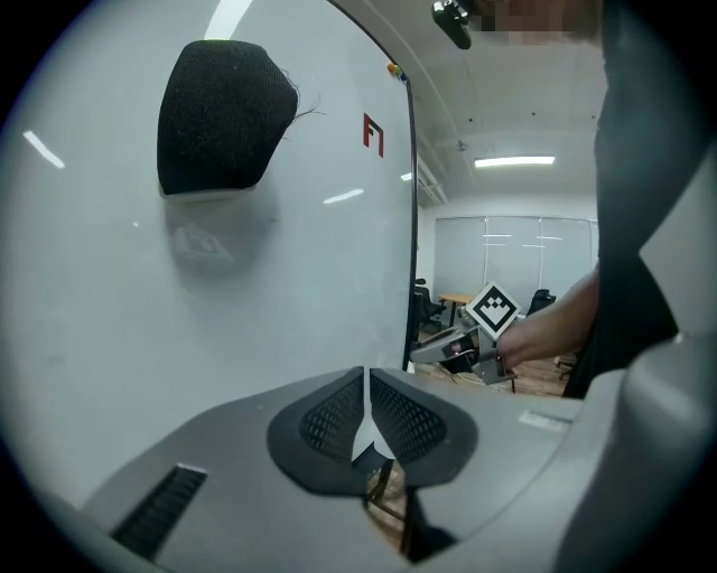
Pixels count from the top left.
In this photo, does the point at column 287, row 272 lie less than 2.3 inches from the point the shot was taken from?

no

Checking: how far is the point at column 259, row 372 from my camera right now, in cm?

Depth: 11.6 centimetres.

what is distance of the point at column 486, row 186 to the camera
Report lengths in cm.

Depth: 266.5 centimetres.

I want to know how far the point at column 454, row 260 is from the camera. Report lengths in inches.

It's 128.6 inches away.

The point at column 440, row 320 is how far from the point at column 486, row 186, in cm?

I get 294.1 centimetres.

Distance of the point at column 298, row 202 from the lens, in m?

It's 0.131 metres away.

